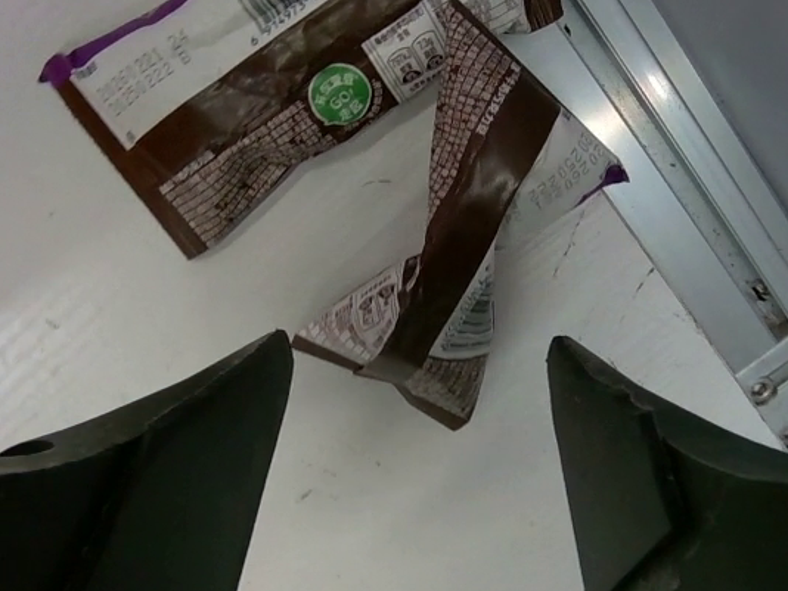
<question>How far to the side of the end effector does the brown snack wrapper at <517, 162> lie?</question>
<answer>Right: 2.3 cm</answer>
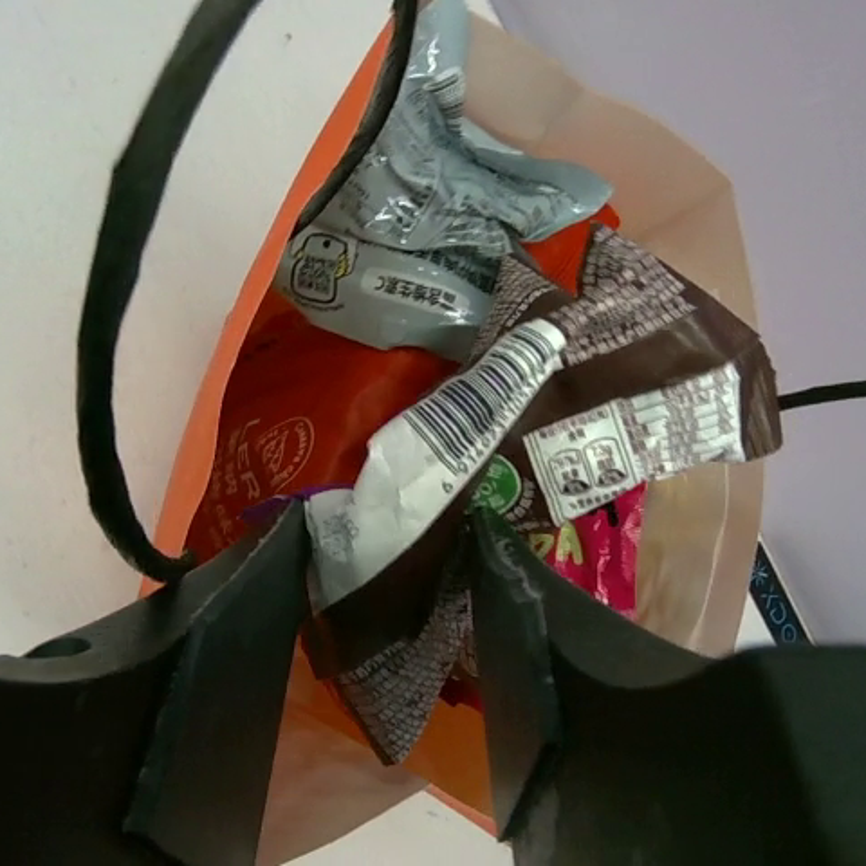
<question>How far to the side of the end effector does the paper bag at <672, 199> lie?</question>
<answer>Right: 8.6 cm</answer>
